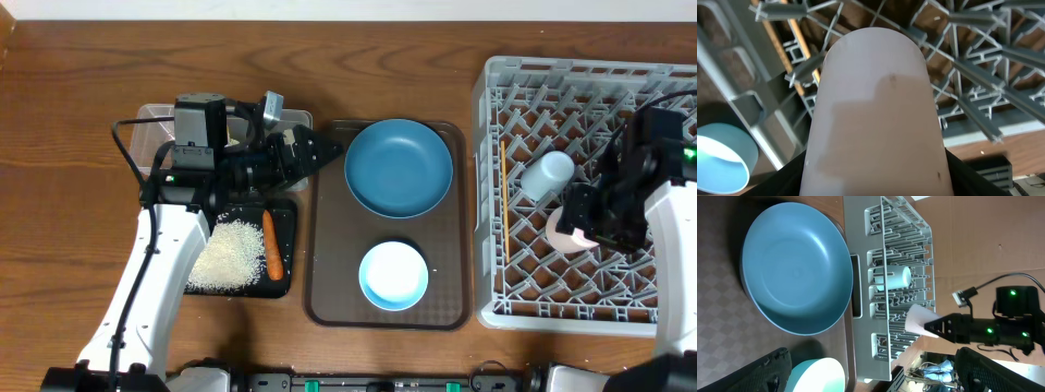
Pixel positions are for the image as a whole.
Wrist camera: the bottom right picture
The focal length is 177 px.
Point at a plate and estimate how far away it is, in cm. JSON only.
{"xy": [795, 272], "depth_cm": 30.4}
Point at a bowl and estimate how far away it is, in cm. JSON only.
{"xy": [819, 376], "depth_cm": 30.2}
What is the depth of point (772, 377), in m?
0.083
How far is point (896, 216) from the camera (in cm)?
52.0
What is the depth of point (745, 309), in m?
0.239
